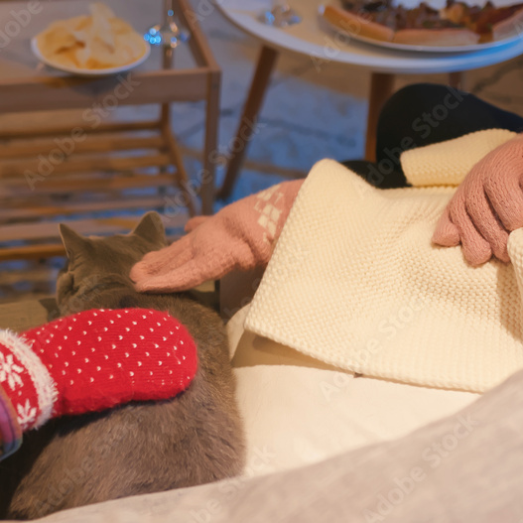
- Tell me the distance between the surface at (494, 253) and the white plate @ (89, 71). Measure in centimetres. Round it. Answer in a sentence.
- The actual distance between the surface at (494, 253) and the white plate @ (89, 71) is close to 78 centimeters.
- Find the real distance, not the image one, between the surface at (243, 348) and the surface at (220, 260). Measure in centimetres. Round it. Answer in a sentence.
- The distance separating the surface at (243, 348) and the surface at (220, 260) is roughly 11 centimeters.
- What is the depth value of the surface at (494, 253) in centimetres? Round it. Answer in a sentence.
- The range from the camera to the surface at (494, 253) is 108 centimeters.
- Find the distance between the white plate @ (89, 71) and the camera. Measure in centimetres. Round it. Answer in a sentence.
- The white plate @ (89, 71) sits 161 centimeters from the camera.
